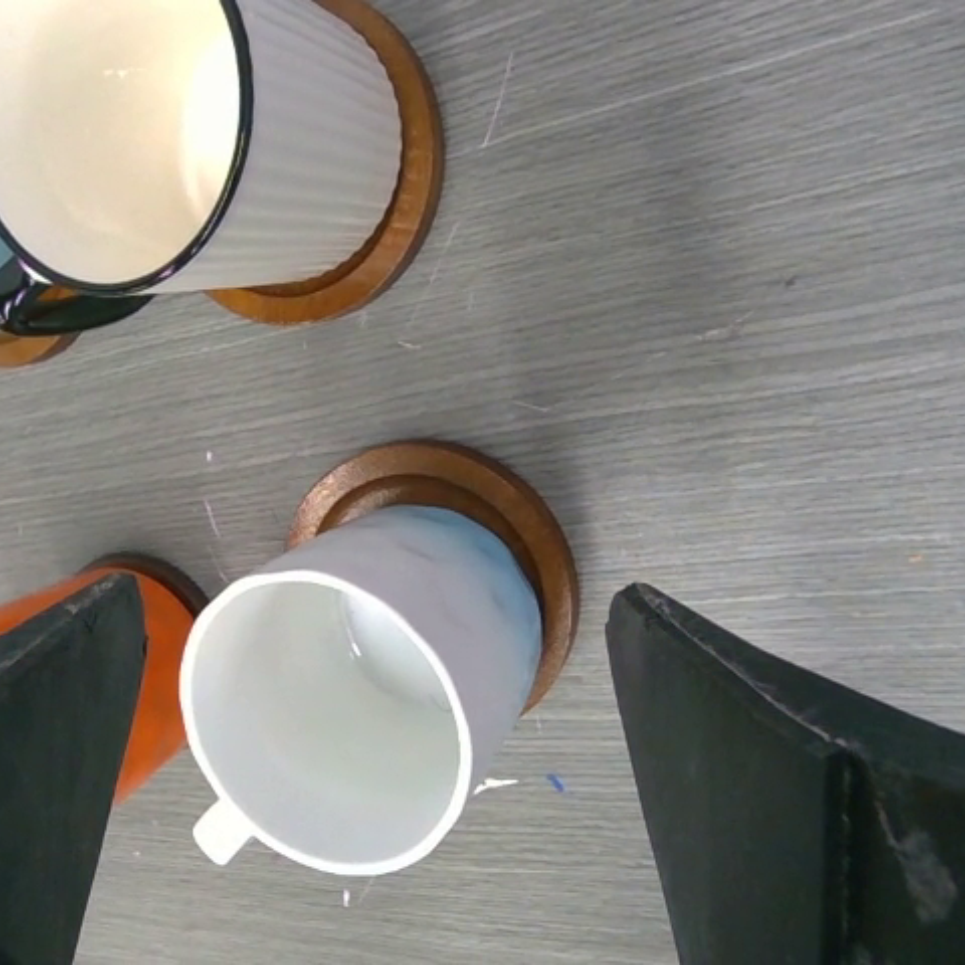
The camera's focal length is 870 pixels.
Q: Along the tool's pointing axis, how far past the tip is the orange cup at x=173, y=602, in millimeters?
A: ~110 mm
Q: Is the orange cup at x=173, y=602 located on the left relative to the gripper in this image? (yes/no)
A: Yes
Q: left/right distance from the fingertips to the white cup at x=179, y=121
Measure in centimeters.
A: 6.7 cm to the left
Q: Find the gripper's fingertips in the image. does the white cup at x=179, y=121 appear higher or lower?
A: Higher
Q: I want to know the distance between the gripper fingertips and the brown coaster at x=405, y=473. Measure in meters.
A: ~0.154 m
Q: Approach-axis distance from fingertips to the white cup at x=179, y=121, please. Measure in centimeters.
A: ~19.8 cm
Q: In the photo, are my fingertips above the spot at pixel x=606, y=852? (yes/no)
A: Yes
